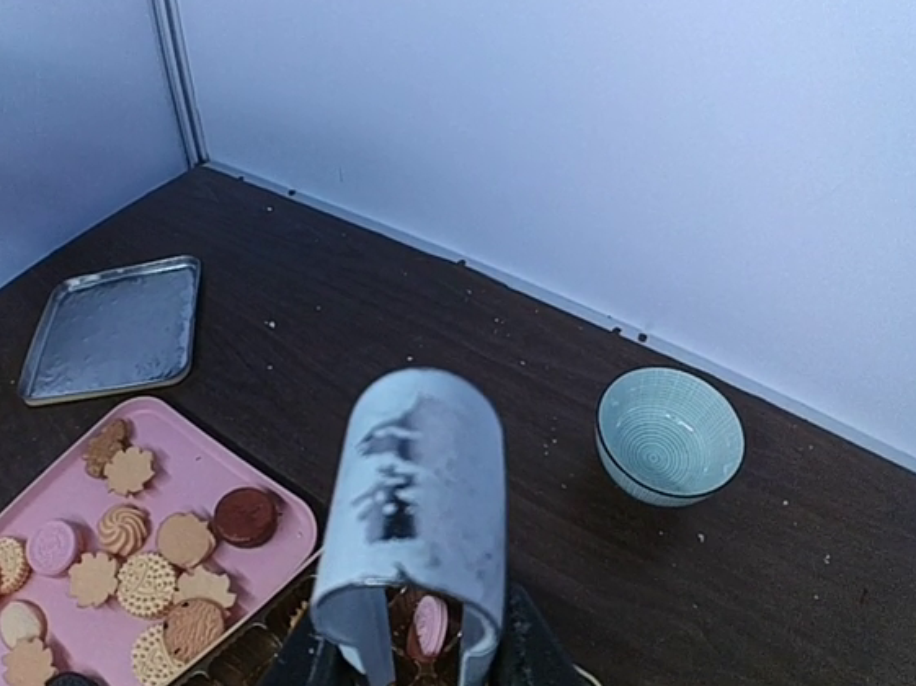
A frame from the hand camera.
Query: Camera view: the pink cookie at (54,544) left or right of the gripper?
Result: left
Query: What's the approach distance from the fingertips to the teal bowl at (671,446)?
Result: 245 millimetres
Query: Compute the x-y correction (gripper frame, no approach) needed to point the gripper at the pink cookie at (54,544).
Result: left: 260 millimetres, then down: 193 millimetres
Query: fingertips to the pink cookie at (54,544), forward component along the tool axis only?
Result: 160 millimetres
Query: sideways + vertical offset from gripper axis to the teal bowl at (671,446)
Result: right: 192 millimetres, then down: 157 millimetres
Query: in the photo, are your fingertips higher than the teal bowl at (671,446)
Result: no
